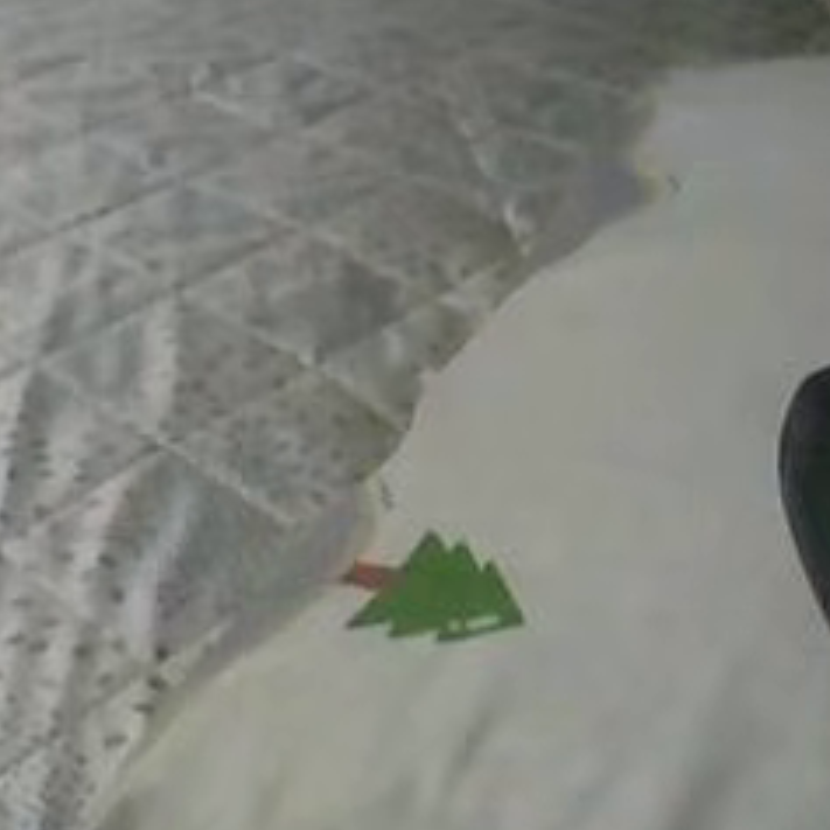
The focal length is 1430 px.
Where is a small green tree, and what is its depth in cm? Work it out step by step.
Pixel: (439, 593)
Edges: (351, 586), (509, 586)
Apparent size = 509 - 351 = 158 px
Physical size ≈ 4.6 cm
Distance from the camera = focal length · physical size / apparent size = 1430 · 4.6 / 158 = 41.6 cm
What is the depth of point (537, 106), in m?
0.95
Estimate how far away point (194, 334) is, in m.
0.74
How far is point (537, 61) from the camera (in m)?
1.01
